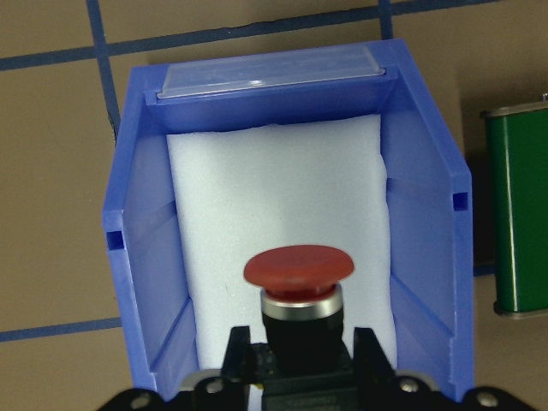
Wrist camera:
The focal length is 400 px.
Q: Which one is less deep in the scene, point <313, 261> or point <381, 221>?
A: point <313, 261>
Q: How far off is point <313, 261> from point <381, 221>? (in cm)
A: 19.7 cm
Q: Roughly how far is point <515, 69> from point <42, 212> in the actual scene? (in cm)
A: 43.2 cm
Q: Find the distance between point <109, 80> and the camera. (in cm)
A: 33.3 cm
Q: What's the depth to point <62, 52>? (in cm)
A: 32.9 cm
